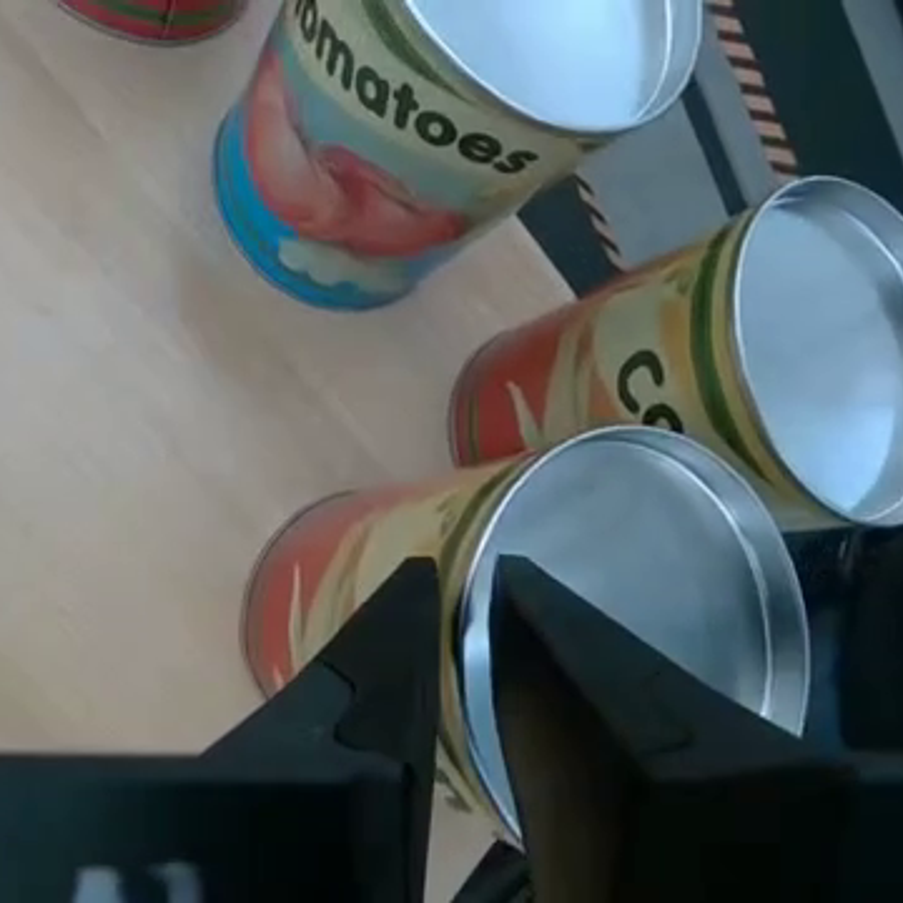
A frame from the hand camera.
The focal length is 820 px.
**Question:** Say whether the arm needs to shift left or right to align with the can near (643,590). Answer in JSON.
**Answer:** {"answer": "right"}

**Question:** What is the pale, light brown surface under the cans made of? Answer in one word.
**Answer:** Wood

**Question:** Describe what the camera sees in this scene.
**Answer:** Several food cans with illustrated labels stand on a light wooden surface, seen from above at a tilt. Black gripper fingers reach in from the bottom, with one of them over the open rim of the nearest can. Dark and grey areas with a striped edging are visible toward the upper right.

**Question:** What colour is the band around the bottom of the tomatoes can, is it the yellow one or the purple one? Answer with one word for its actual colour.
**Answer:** Blue

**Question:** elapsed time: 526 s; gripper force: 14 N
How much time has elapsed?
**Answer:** 526 seconds

